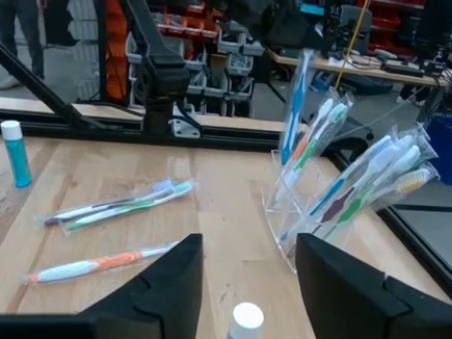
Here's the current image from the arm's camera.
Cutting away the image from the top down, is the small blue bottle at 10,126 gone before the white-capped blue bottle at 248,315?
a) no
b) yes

b

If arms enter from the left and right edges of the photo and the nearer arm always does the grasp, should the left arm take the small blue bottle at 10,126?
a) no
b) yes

b

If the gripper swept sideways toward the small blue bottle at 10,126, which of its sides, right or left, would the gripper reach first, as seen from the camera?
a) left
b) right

b

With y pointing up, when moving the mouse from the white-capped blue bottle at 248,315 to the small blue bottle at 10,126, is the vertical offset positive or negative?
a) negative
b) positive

b

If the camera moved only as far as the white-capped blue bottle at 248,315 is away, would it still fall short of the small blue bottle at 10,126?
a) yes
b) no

a

